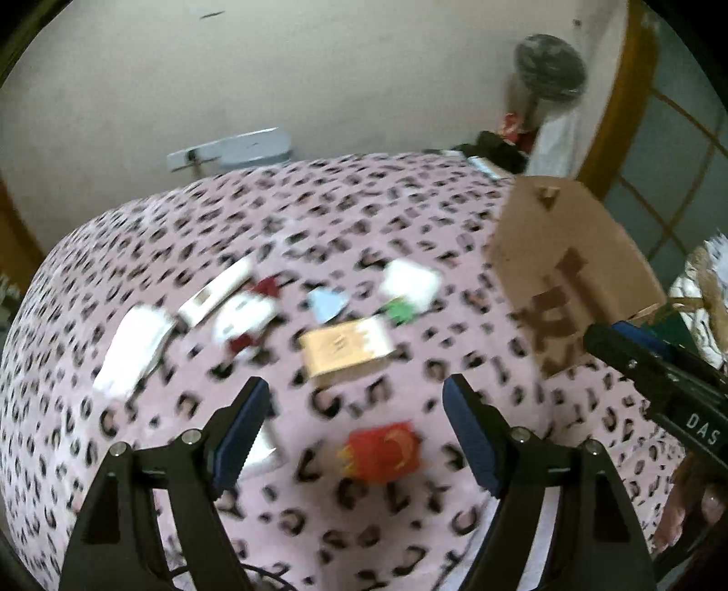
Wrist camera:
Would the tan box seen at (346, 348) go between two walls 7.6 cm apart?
Yes
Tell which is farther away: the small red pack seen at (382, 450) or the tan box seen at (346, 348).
The tan box
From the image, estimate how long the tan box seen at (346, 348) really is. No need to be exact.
Approx. 9 cm
